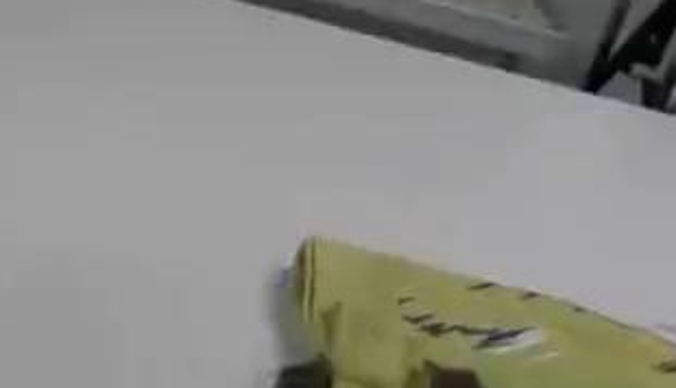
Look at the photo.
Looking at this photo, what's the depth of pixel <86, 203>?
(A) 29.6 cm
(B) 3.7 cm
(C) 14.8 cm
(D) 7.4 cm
A
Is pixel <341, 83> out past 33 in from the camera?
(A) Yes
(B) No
B
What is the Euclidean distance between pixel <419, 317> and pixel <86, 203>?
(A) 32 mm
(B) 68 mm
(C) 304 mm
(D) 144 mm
D
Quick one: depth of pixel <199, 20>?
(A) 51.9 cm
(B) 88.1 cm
A
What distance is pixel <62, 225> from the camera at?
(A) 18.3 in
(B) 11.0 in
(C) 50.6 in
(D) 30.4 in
B
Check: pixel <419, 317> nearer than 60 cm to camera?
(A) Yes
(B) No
A
